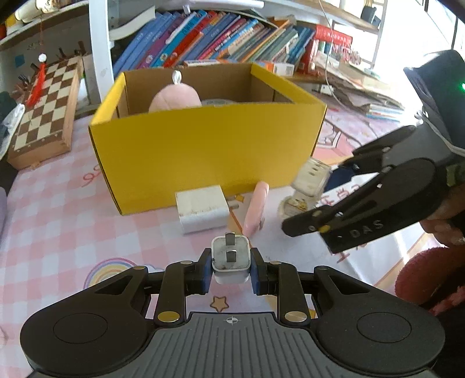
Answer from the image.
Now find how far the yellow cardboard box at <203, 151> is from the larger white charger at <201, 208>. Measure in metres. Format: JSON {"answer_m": 0.056}
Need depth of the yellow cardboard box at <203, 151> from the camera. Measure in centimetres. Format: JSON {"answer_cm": 20.3}
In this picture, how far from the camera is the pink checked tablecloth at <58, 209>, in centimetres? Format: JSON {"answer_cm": 22.4}
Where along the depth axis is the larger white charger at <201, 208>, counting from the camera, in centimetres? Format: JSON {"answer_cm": 21.4}
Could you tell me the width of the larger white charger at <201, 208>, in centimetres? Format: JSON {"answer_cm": 5.0}
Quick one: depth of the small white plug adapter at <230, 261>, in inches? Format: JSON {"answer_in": 5.2}
